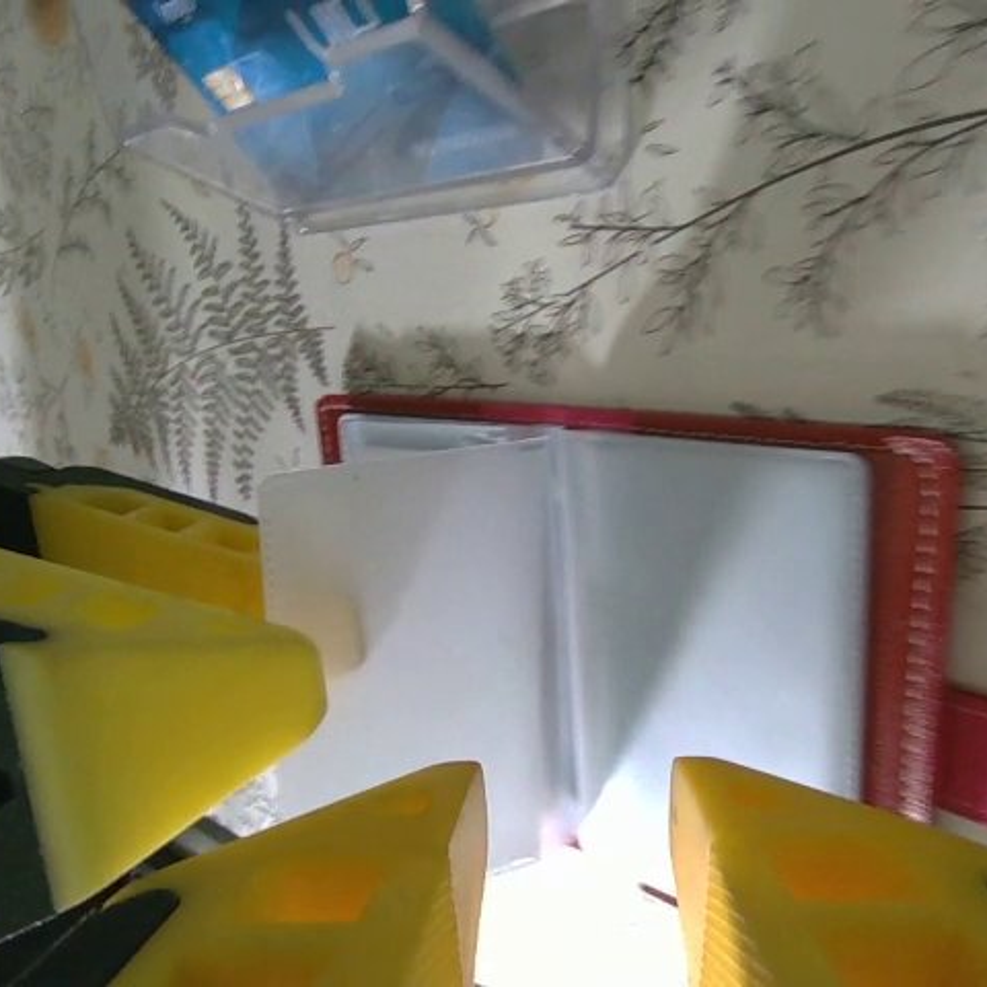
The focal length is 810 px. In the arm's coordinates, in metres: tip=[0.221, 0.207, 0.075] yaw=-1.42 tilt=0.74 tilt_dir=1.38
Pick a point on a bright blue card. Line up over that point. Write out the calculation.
Bright blue card: at (348, 93)
Spot straight below the gripper: (808, 639)
Gap right in the image ≈ -0.069 m
Gap up in the image ≈ 0.092 m
Image right, in the arm's axes = (cos(yaw), sin(yaw)) = (cos(-1.42), sin(-1.42)) = (0.150, -0.989)
Image up, in the arm's axes = (-sin(yaw), cos(yaw)) = (0.989, 0.150)
Move = gap right × image right + gap up × image up = -0.069 × (0.150, -0.989) + 0.092 × (0.989, 0.150) = (0.081, 0.082) m
New position = tip + move = (0.221, 0.207) + (0.081, 0.082) = (0.302, 0.289) m
Distance to move = √(0.081² + 0.082²) = 0.115 m
Lined up already (within 0.02 m)? 0.115 ≥ 0.02, so no
